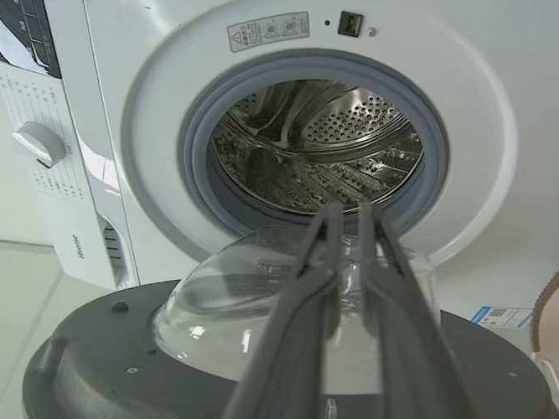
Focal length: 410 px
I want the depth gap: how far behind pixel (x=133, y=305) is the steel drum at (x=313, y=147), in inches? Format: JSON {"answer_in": 18.0}
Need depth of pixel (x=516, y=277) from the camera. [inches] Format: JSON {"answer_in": 25.0}
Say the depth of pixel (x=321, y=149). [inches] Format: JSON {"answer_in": 34.6}
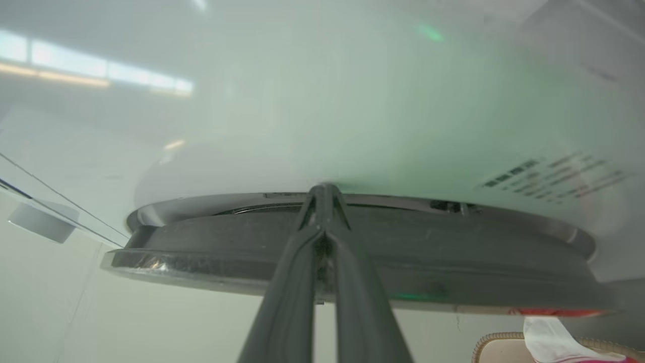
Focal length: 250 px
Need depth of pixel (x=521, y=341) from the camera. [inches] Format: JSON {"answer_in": 15.5}
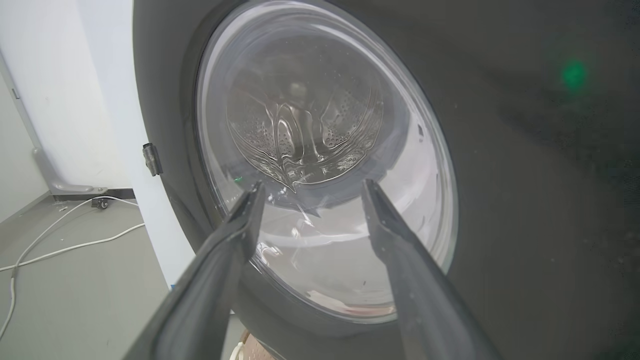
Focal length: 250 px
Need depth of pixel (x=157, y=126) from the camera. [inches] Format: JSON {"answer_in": 13.0}
